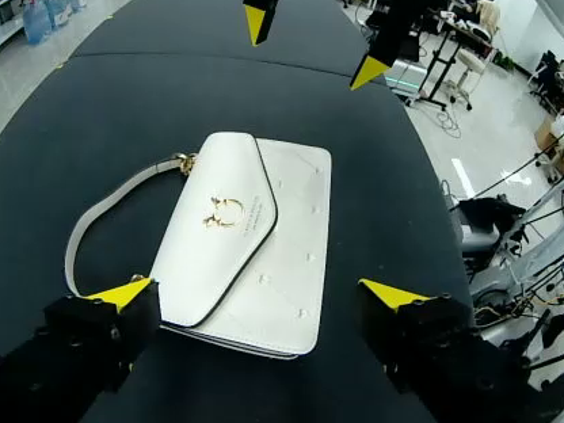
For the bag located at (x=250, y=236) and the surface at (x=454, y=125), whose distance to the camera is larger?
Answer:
surface at (x=454, y=125)
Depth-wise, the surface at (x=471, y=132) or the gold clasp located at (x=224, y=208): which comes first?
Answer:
gold clasp located at (x=224, y=208)
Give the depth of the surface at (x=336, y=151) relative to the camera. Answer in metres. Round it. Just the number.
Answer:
0.38
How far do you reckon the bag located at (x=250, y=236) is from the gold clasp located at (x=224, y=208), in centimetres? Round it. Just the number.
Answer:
3
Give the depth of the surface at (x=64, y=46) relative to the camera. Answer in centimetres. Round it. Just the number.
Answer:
177
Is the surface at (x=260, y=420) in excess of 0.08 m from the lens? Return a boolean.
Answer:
true
